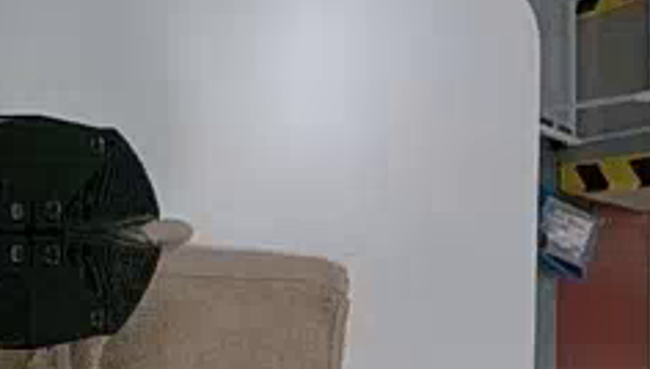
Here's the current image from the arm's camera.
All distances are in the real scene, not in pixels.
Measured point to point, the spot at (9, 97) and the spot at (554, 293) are 2.097 m apart.
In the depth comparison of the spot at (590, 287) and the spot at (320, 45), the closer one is the spot at (320, 45).
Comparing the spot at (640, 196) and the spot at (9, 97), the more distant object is the spot at (640, 196).
